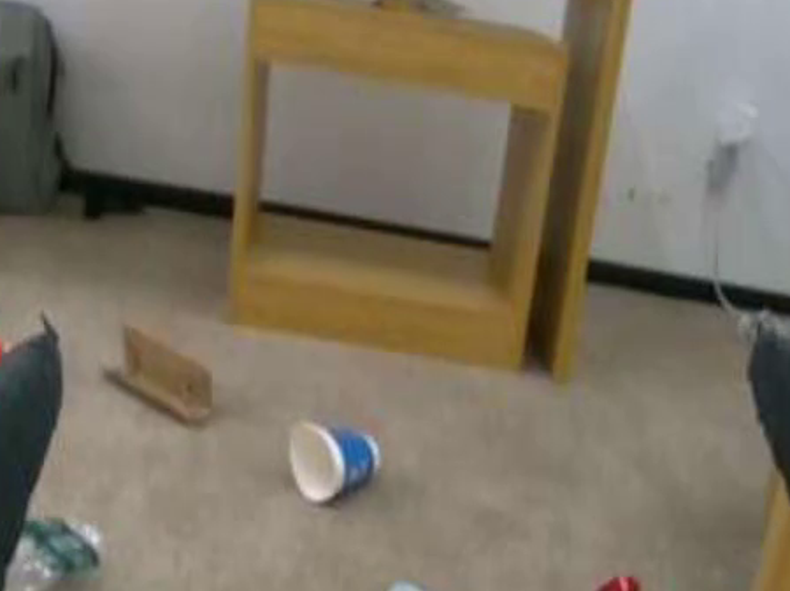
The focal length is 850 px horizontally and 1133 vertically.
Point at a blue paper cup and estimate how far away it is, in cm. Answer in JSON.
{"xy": [336, 460], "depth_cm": 116.1}
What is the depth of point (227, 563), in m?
1.033
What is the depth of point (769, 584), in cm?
102.9
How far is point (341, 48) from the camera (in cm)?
152.7
